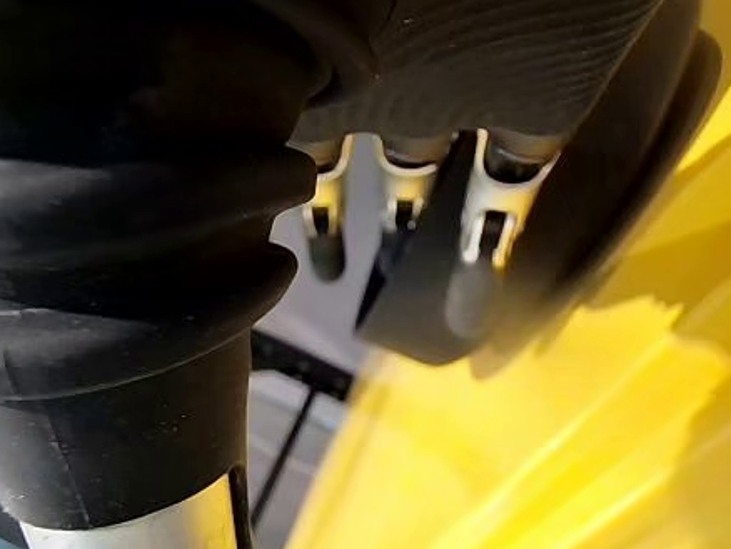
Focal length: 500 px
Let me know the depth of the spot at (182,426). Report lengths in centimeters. 6.8 cm.
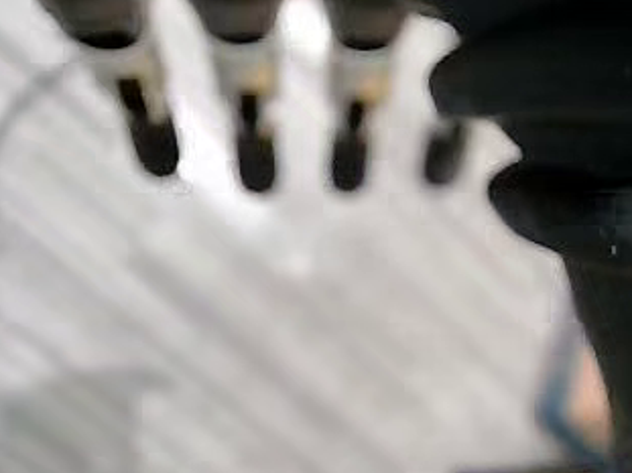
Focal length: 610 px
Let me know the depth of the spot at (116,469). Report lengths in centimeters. 55.6 cm.
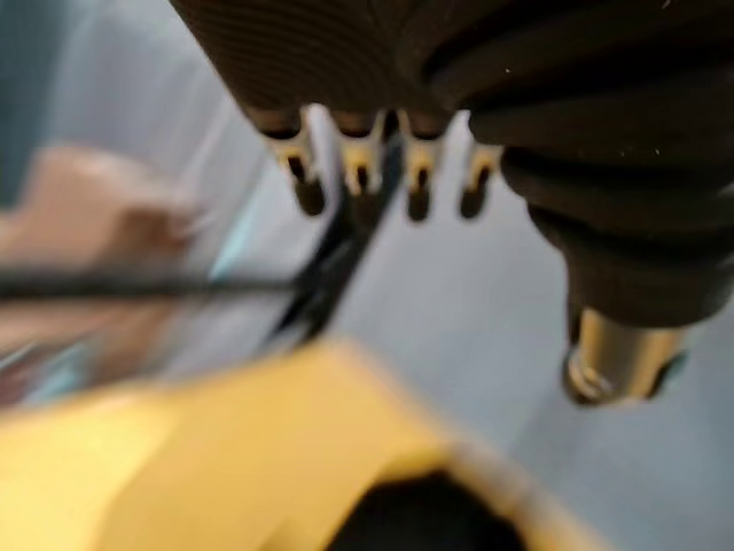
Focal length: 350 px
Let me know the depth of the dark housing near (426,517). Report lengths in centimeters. 21.3 cm.
